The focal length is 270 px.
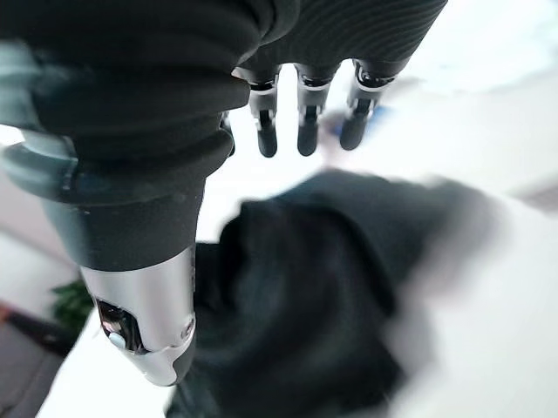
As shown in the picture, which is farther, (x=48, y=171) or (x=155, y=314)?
(x=155, y=314)

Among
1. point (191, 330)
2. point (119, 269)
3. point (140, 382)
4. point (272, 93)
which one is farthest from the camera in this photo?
point (140, 382)

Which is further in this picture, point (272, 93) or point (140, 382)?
point (140, 382)

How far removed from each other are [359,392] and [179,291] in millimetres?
177

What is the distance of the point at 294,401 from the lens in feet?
0.649

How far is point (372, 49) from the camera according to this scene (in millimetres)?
98

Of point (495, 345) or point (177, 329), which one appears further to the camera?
point (495, 345)

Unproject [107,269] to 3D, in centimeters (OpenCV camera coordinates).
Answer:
(-3.6, 1.1, 6.2)

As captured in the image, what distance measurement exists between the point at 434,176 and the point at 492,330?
122 millimetres

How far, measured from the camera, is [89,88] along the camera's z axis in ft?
0.143

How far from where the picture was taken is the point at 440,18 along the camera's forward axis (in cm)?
27.9

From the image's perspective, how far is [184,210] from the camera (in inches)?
2.52

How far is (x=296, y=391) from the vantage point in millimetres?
198

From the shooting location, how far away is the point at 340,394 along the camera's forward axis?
0.193 m

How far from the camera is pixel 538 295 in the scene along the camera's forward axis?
6.56 inches

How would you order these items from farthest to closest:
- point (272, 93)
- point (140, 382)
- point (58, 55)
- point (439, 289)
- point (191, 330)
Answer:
1. point (140, 382)
2. point (439, 289)
3. point (272, 93)
4. point (191, 330)
5. point (58, 55)

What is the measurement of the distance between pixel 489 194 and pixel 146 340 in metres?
0.237

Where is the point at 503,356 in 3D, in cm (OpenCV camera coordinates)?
(14.7, 8.4, 17.0)

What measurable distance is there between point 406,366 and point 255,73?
0.210 metres

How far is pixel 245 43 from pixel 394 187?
0.214 meters

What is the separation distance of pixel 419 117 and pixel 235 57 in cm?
27.5

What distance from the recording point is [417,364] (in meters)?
0.192

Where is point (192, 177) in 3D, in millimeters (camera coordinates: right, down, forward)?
(-17, -10, 61)
